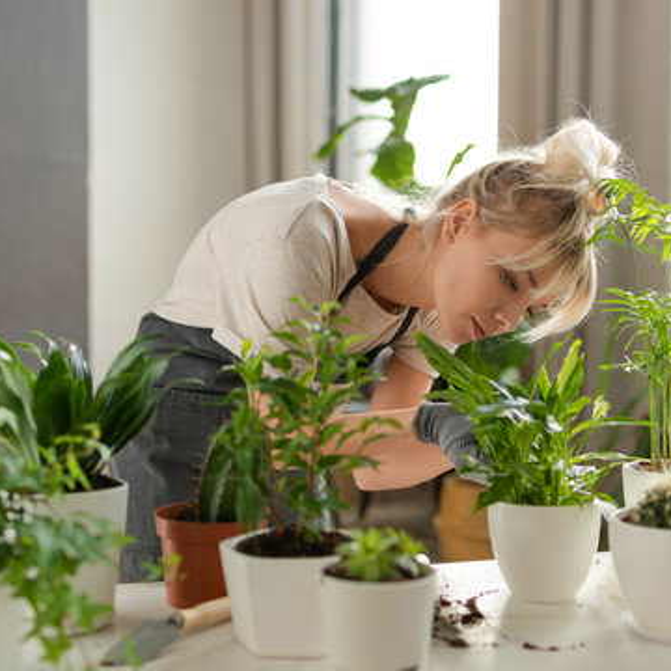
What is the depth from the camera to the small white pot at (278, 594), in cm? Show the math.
Edge pixels: (265, 529), (265, 657)
True size across the line of sight ≈ 10.9 cm
Apparent size = 657 − 529 = 128 px
Focal length ≈ 940 px
Distance = focal length × true size / apparent size = 940 × 10.9 / 128 = 80.0 cm
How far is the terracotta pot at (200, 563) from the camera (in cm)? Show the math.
Edge pixels: (190, 503), (190, 608)
True size across the line of sight ≈ 10.2 cm
Apparent size = 608 − 503 = 105 px
Distance = focal length × true size / apparent size = 940 × 10.2 / 105 = 91.3 cm
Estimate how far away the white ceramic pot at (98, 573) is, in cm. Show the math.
Edge pixels: (90, 490), (102, 627)
True size across the line of sight ≈ 12.4 cm
Apparent size = √((102 − 90)² + (627 − 490)²) = 138 px
Distance = focal length × true size / apparent size = 940 × 12.4 / 138 = 84.5 cm
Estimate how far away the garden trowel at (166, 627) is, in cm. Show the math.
Edge pixels: (101, 665), (229, 598)
True size across the line of sight ≈ 12.9 cm
Apparent size = √((229 − 101)² + (665 − 598)²) = 144 px
Distance = focal length × true size / apparent size = 940 × 12.9 / 144 = 84.2 cm
